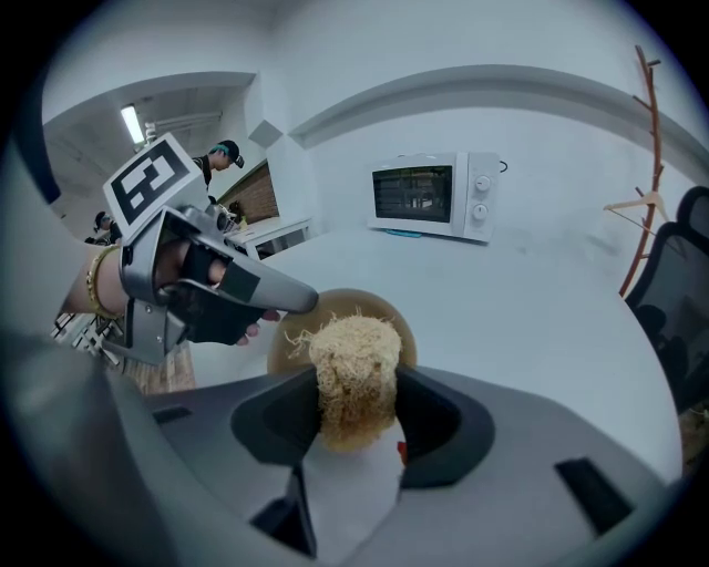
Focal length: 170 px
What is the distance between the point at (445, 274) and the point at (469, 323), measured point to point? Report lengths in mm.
138 mm.
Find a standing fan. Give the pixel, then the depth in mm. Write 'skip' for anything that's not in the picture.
skip
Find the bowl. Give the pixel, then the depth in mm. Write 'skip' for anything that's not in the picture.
(346, 302), 148 mm
